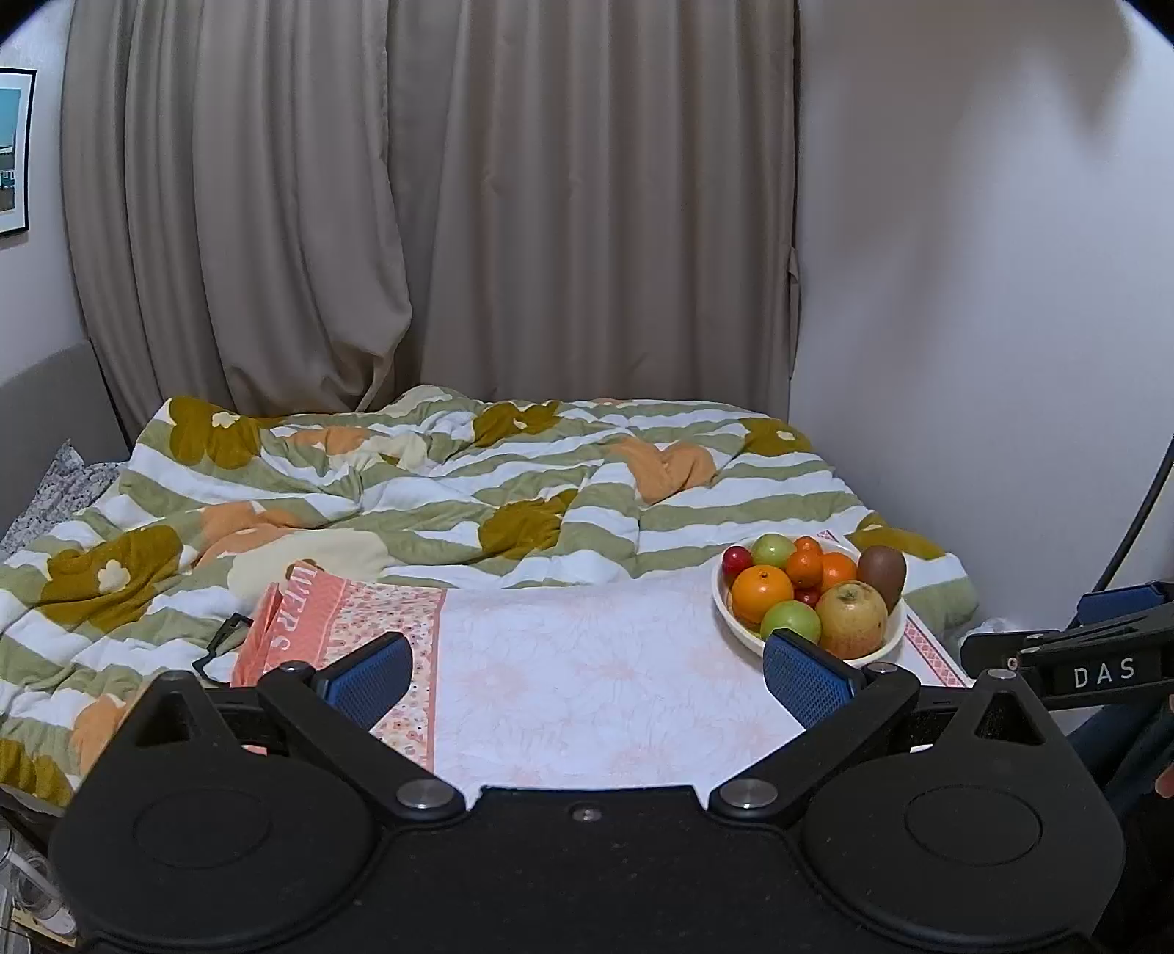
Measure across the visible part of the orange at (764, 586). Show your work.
Physical size ≈ 6.0 cm
Opposite edges: (734, 612), (783, 571)
Size in pixels = sqrt((783 - 734)^2 + (612 - 571)^2) = 64 px
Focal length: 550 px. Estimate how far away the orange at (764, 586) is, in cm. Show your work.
Distance from the camera = focal length * physical size / size in pixels = 550 * 6.0 / 64 = 51.6 cm
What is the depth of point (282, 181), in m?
1.062
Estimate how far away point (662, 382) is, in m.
1.664
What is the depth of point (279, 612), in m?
0.482
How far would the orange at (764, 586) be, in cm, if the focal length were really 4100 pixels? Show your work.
Distance from the camera = focal length * physical size / size in pixels = 4100 * 6.0 / 64 = 384.4 cm
